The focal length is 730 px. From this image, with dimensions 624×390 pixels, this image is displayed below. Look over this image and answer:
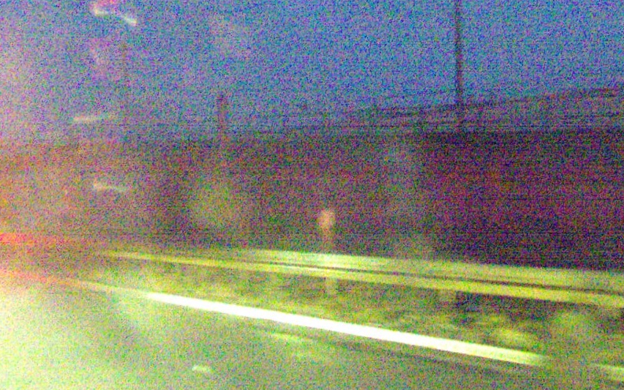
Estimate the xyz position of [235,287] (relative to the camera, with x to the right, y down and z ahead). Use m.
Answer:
(-1.04, 1.31, 10.94)

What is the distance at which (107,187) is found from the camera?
6620 cm

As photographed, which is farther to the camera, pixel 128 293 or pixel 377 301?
pixel 128 293

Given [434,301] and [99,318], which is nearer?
[434,301]

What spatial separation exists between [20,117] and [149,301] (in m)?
15.6

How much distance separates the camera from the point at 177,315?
10236mm

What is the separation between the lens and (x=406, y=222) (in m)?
27.9

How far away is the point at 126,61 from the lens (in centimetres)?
5325

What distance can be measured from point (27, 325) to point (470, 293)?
5.68 metres

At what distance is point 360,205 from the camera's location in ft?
125

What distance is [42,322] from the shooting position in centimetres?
997

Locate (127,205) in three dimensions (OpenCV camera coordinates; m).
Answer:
(-14.43, 0.79, 62.74)

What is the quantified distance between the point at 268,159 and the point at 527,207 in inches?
418

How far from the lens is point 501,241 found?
30179 millimetres

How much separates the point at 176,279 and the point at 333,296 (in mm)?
3723

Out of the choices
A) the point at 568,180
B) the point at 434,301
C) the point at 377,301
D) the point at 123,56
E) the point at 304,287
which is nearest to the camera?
the point at 434,301

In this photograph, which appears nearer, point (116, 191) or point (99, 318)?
point (99, 318)

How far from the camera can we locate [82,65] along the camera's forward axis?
5117 centimetres

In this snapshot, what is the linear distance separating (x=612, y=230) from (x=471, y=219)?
720 centimetres

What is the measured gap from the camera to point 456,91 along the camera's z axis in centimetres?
3026

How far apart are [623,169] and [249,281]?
38.9 ft

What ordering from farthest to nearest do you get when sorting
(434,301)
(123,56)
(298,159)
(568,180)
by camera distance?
(123,56) > (298,159) > (568,180) > (434,301)

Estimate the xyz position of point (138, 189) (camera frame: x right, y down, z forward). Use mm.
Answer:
(-13300, -463, 61196)
